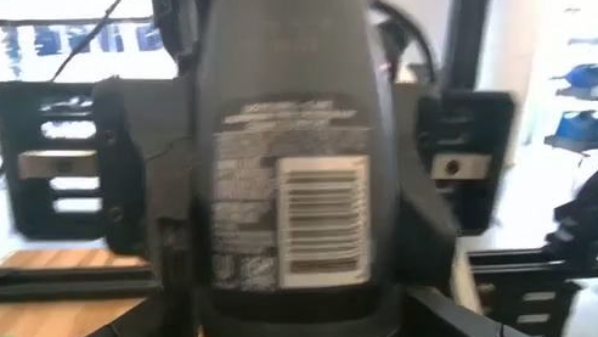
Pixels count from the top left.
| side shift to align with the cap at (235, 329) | 0.015 m to the left. |
